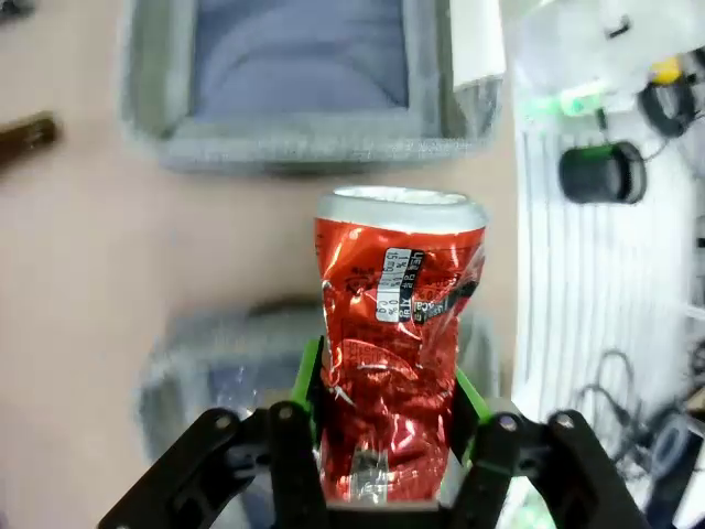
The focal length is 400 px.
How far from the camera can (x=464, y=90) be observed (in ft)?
0.775

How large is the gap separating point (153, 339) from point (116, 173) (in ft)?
0.434

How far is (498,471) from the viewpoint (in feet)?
0.273

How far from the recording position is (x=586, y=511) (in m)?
0.069

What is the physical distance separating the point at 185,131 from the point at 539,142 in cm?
41.1

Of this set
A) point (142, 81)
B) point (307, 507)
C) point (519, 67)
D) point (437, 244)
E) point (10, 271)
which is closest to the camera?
point (307, 507)

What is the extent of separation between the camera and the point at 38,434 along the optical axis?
0.273 m

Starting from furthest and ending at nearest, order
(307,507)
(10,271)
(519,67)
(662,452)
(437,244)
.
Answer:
(662,452) → (519,67) → (10,271) → (437,244) → (307,507)

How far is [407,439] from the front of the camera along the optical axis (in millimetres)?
117

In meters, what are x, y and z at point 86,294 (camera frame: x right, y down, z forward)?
(-0.212, 0.019, 0.269)

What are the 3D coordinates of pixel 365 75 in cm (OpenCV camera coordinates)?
(0.9, -14.8, 27.9)

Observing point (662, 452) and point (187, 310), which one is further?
point (662, 452)

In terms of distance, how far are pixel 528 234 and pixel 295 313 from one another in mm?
332

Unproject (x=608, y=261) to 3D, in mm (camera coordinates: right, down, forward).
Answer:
(370, -13, 498)

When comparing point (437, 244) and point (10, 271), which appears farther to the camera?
point (10, 271)

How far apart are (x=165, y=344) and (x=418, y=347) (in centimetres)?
24.1

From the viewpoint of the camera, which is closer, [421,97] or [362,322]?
[362,322]

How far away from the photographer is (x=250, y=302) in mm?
293

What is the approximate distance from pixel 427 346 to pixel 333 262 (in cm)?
3.6

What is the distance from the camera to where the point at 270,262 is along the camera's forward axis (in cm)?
29.2

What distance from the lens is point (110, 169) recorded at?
261 millimetres

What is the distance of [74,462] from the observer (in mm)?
282

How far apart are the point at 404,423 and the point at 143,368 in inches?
9.89
